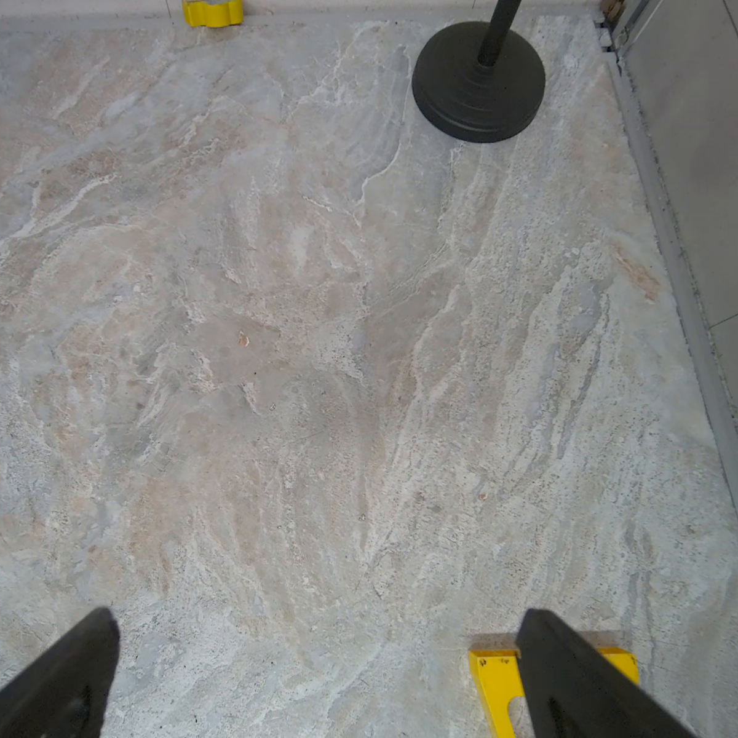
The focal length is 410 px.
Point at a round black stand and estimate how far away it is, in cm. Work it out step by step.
Position in the image: (476, 70)
Edge pixels: (416, 100), (538, 56)
Apparent size = √((538 - 416)² + (100 - 56)²) = 130 px
Actual size ≈ 12.0 cm
Distance = focal length × actual size / apparent size = 410 × 12.0 / 130 = 37.8 cm
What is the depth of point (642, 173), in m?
0.370
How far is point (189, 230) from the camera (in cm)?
34.2
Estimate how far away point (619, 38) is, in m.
0.420
